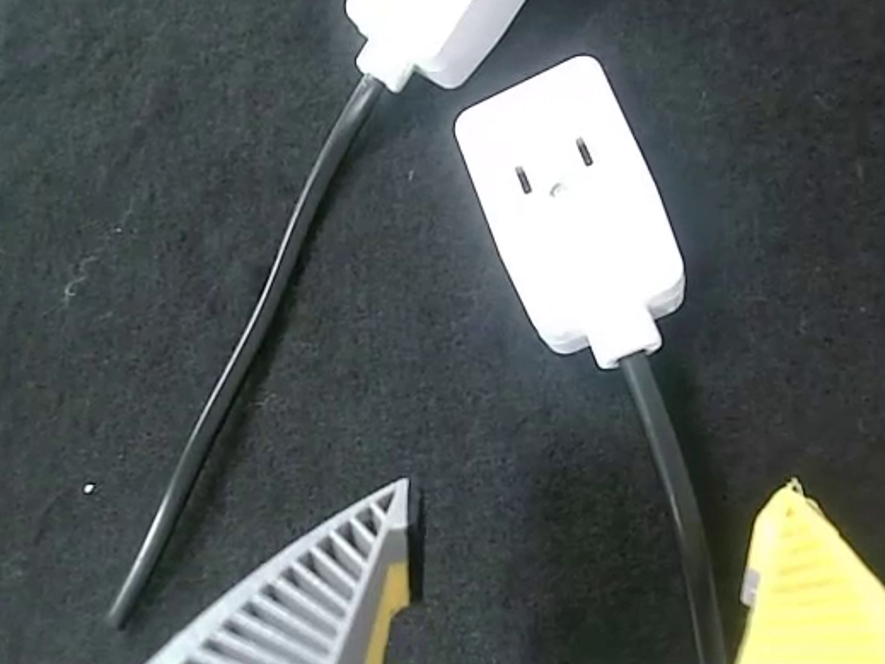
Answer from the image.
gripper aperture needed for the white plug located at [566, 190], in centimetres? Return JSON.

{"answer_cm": 3.0}

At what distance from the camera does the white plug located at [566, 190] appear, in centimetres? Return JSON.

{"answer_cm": 14.3}

